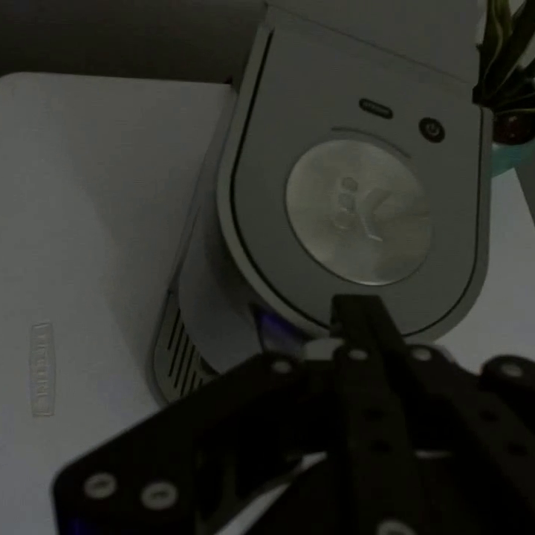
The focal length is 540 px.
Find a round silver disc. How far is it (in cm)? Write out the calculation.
Pixel: (361, 212)
Edge pixels: (298, 162), (421, 262)
Size in pixels = √((421 − 298)² + (262 − 162)²) = 159 px
Actual size ≈ 6.1 cm
Distance = focal length × actual size / size in pixels = 540 × 6.1 / 159 = 20.7 cm
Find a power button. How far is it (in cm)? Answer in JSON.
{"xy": [431, 129], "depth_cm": 23.5}
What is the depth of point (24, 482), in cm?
40.8
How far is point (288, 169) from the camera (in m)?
0.21
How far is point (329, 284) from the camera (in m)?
0.20
